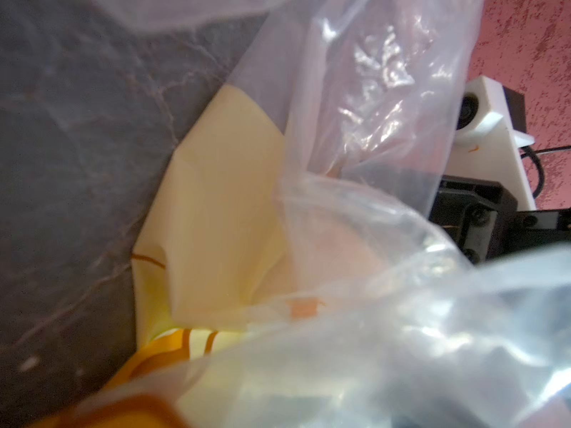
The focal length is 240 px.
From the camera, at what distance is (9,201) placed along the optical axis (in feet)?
0.139

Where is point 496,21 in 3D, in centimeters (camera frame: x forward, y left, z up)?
(40.4, -35.3, 30.3)

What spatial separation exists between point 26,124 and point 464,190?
0.519 ft

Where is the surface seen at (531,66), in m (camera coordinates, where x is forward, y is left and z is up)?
(0.396, -0.402, 0.227)

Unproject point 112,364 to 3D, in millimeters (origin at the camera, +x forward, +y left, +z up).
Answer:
(71, 52, -42)

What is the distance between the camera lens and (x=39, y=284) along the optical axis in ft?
0.162

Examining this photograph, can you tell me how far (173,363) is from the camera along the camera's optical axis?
7.2cm

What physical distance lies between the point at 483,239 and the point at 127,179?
151 mm

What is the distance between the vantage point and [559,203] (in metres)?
0.411

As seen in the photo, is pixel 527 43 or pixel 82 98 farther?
pixel 527 43

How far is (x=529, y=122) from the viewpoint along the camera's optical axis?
1.342ft

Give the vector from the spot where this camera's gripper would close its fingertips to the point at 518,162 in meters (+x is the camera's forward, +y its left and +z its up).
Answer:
(0.051, -0.141, 0.079)

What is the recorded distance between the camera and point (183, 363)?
7.0cm

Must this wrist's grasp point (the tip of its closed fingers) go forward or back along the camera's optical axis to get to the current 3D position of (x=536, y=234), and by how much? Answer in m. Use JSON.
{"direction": "forward", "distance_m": 0.024}

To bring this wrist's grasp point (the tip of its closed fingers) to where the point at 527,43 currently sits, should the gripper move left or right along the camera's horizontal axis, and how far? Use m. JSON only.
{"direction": "right", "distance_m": 0.395}

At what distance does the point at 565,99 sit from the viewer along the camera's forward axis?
38.7cm

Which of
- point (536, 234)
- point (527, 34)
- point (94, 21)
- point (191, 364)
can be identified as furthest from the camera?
point (527, 34)

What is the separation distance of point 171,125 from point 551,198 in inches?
23.50

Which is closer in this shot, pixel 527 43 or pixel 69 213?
pixel 69 213

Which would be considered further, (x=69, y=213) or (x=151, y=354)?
(x=151, y=354)

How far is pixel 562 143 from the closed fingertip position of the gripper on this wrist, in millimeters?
569

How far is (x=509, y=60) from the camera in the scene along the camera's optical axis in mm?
406

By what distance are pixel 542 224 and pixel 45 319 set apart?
0.193 metres

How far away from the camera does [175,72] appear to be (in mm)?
64

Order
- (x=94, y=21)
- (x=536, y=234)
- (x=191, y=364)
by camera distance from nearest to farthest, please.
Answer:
(x=94, y=21) → (x=191, y=364) → (x=536, y=234)

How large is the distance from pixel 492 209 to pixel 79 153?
165 mm
